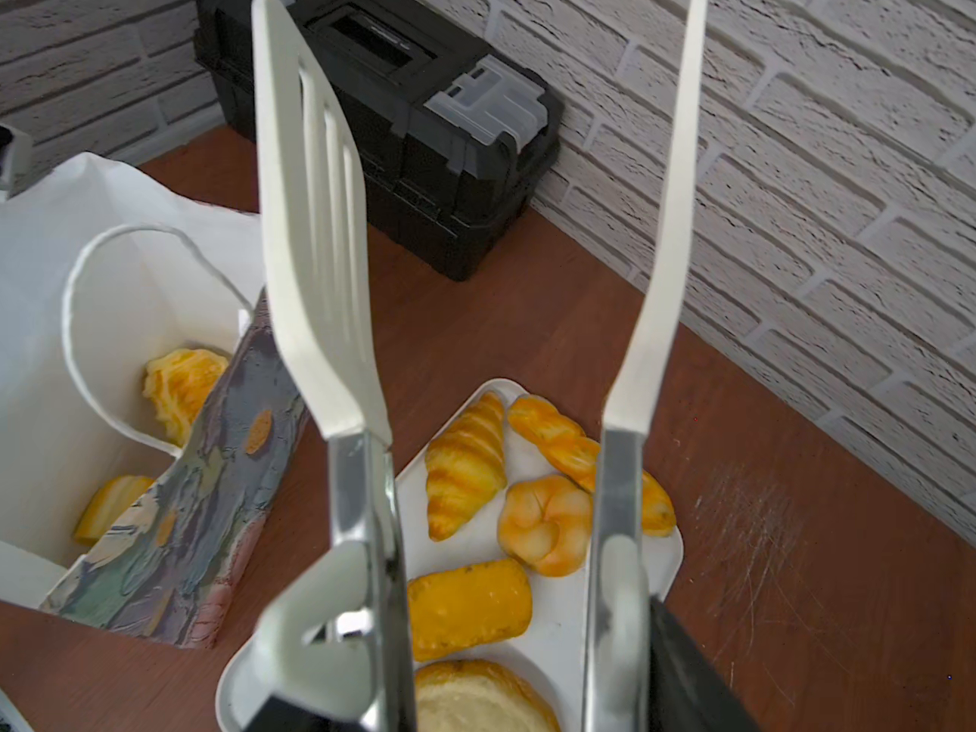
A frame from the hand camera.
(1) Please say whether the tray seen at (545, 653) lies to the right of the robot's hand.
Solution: Yes.
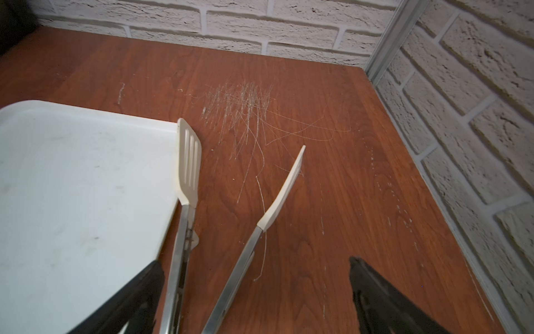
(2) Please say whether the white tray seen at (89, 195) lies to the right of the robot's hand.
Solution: No.
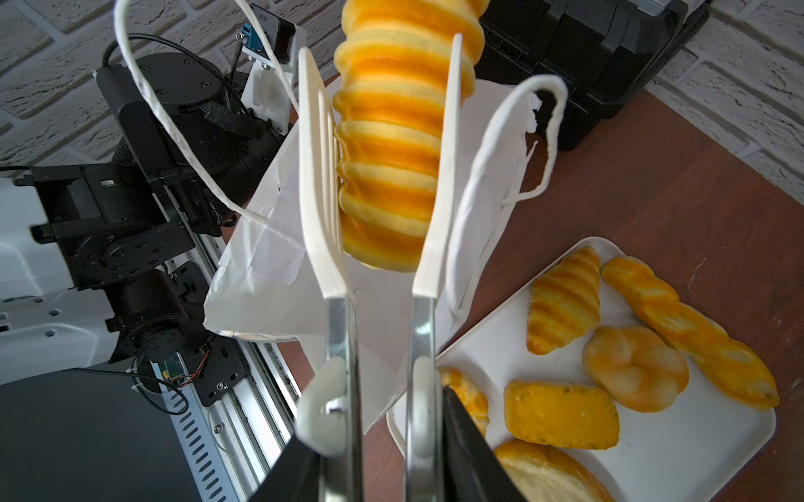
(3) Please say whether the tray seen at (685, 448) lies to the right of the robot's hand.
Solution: Yes.
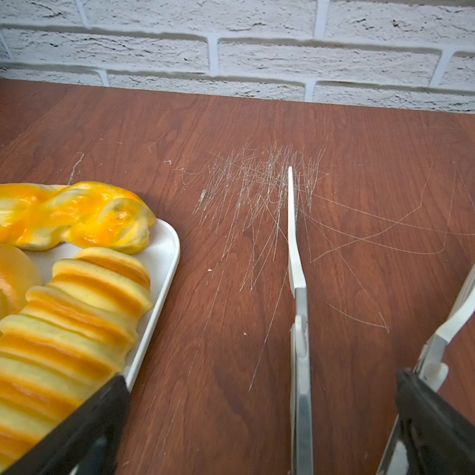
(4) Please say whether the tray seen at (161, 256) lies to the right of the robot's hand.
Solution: No.
